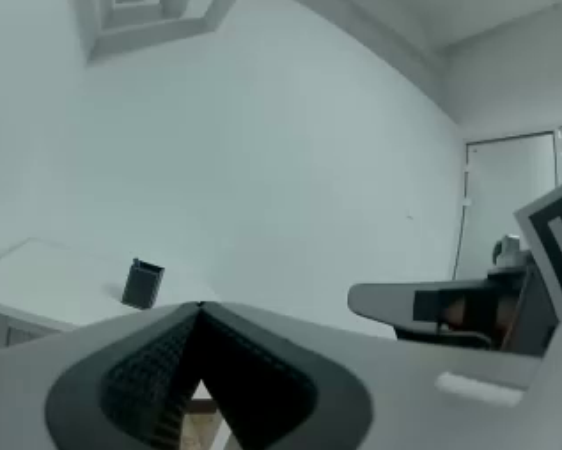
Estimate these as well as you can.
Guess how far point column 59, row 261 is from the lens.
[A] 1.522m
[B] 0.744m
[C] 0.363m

B

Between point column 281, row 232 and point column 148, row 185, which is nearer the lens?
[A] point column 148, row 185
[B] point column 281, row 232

A

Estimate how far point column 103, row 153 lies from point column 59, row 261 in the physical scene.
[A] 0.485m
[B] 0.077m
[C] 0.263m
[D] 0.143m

A

